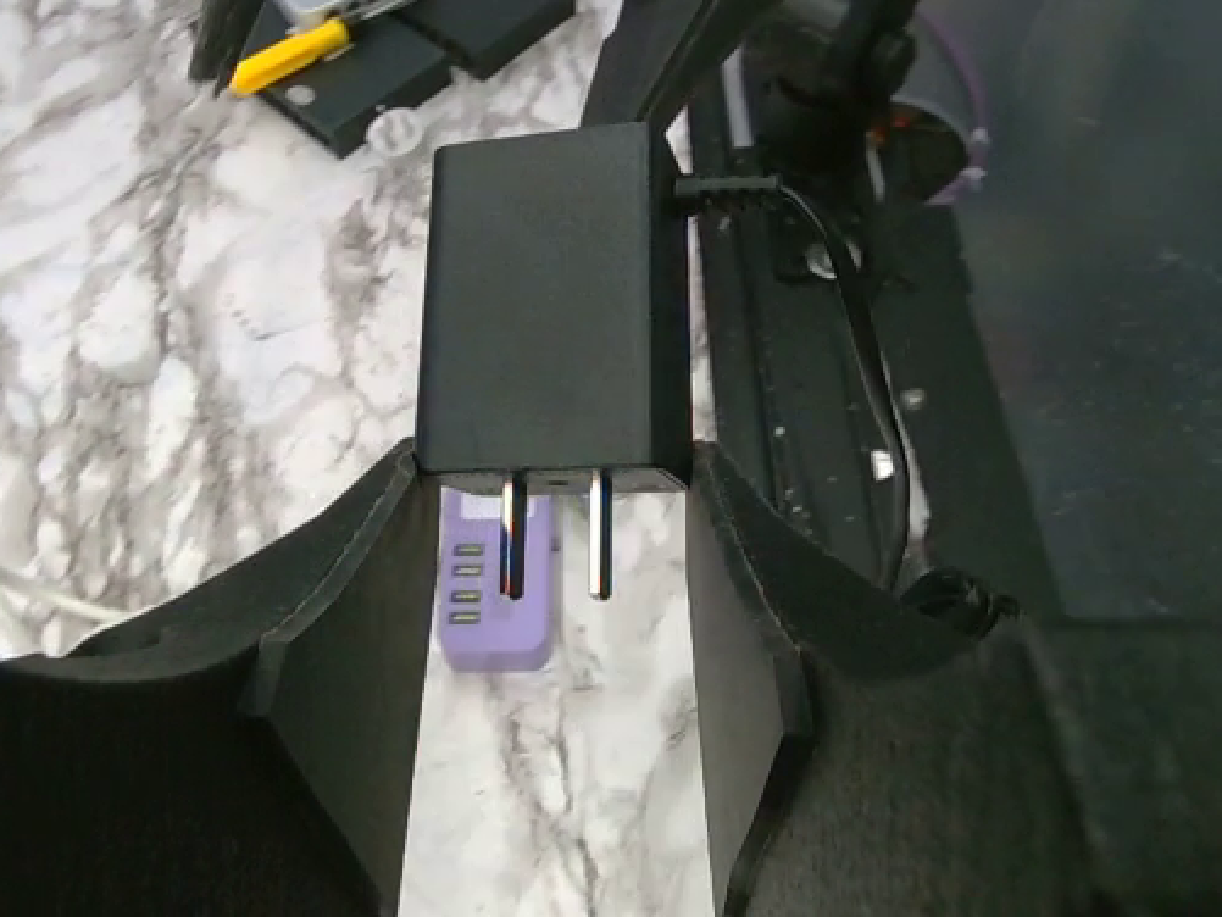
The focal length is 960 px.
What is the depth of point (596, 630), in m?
0.44
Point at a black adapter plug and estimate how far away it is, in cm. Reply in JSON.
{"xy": [557, 289], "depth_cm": 12.7}
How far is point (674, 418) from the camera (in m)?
0.13
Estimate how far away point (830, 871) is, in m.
0.06
